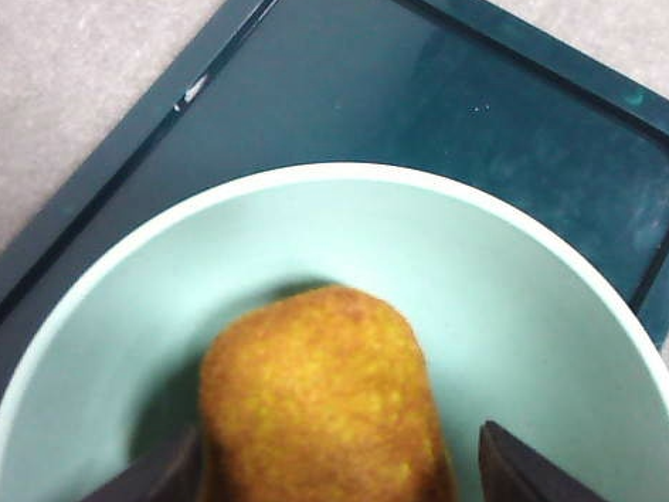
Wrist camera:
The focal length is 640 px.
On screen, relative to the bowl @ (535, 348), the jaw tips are lower.
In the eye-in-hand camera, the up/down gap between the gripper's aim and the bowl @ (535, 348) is 1.1 cm up.
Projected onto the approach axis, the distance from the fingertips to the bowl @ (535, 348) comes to 2.0 cm.
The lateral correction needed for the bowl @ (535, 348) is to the right.
